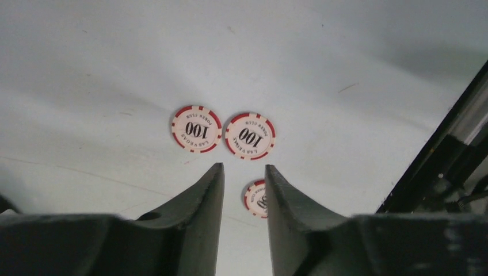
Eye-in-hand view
[request] In this image, how far are the gripper's fingertips from the red-and-white chip seen at 195,125? I need it in mm.
[reply] 66 mm.
